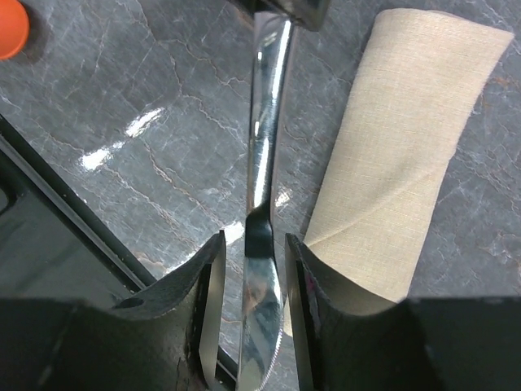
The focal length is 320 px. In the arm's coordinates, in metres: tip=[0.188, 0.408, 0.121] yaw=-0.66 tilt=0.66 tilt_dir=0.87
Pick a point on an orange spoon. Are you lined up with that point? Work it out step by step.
Orange spoon: at (13, 15)
Where the gripper would land, going straight down: (252, 195)
Offset right in the picture ≈ -0.154 m
Offset up in the picture ≈ 0.125 m
Picture right, in the arm's axes = (cos(yaw), sin(yaw)) = (cos(-0.66), sin(-0.66)) = (0.790, -0.613)
Picture up, in the arm's axes = (-sin(yaw), cos(yaw)) = (0.613, 0.790)
Move = offset right × picture right + offset up × picture up = -0.154 × (0.790, -0.613) + 0.125 × (0.613, 0.790) = (-0.045, 0.193) m
Goal = tip + move = (0.188, 0.408) + (-0.045, 0.193) = (0.143, 0.601) m
Length of the move = √((-0.045)² + 0.193²) = 0.198 m
Lined up (within 0.02 m)? 0.198 ≥ 0.02, so no
